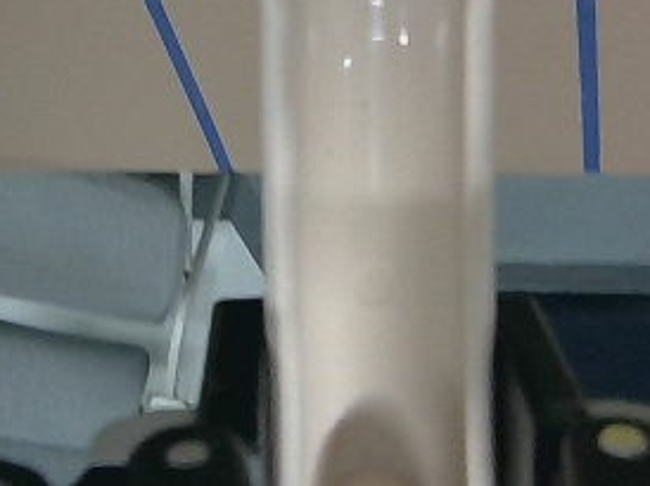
The distance from the camera to the spot at pixel (383, 43) is 14 cm.
Going straight from the spot at pixel (613, 103) to the spot at pixel (69, 269) covers 107 cm.
In this photo, of the spot at pixel (440, 375) and the spot at pixel (613, 103), the more distant one is the spot at pixel (613, 103).
The estimated depth of the spot at pixel (84, 482) from the camera is 11 cm.
From the viewpoint of this photo, the spot at pixel (447, 60) is 14 cm away.
Seen from the camera, the spot at pixel (69, 269) lies at a depth of 154 cm.
The camera is separated from the spot at pixel (523, 41) by 58 cm.
